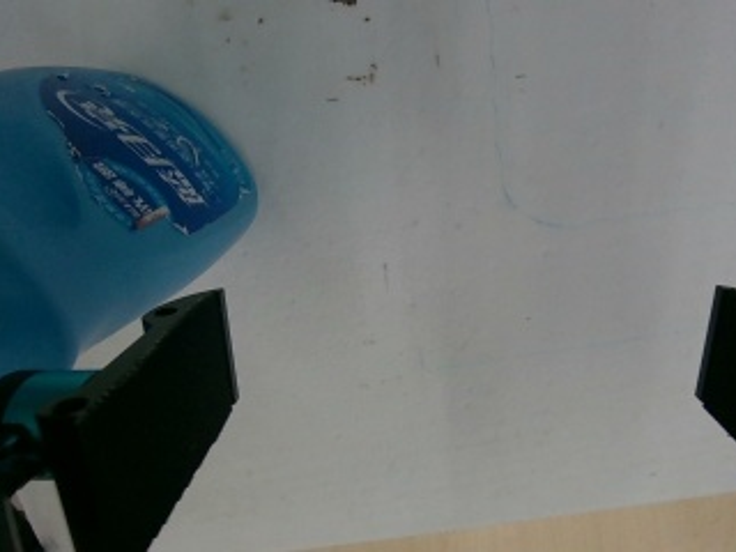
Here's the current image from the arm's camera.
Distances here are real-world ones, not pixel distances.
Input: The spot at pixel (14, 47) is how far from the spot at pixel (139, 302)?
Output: Roughly 16 cm in a straight line.
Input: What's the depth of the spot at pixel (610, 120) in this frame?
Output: The spot at pixel (610, 120) sits about 23 cm away.
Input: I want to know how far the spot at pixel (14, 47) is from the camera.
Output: 23 cm.
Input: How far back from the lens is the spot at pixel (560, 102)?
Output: Its depth is about 23 cm.
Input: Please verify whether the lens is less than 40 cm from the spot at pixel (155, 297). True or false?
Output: True
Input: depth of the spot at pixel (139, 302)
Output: Close to 15 cm.
